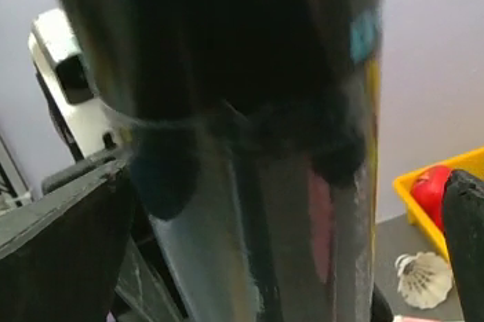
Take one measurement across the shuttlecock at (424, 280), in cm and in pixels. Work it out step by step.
Actual size: about 6.6 cm
Edges: (422, 252), (427, 308)
Size in pixels = sqrt((427 - 422)^2 + (308 - 252)^2) = 56 px
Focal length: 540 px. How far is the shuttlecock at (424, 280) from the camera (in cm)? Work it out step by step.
Depth = focal length * actual size / size in pixels = 540 * 6.6 / 56 = 63.6 cm
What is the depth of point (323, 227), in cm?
13.1
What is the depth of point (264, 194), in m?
0.116
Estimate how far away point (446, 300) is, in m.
0.639
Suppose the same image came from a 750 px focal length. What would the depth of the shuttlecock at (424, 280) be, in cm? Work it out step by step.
Depth = focal length * actual size / size in pixels = 750 * 6.6 / 56 = 88.4 cm
